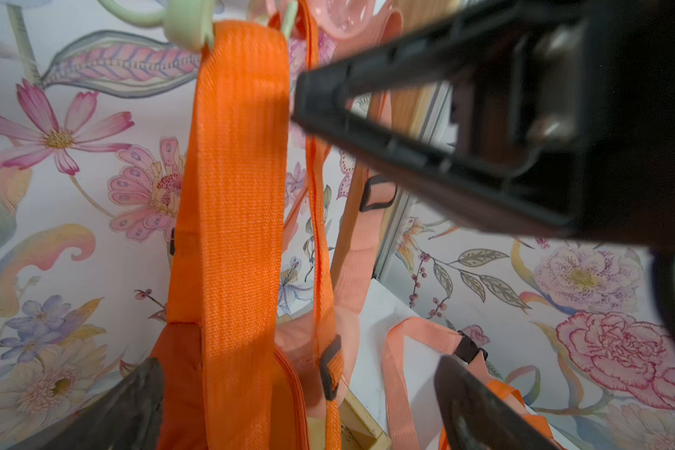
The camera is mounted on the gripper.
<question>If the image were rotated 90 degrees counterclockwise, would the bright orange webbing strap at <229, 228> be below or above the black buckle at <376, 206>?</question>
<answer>below</answer>
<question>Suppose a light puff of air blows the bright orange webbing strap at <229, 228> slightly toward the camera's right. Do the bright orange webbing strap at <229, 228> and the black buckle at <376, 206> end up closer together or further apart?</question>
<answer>closer together</answer>
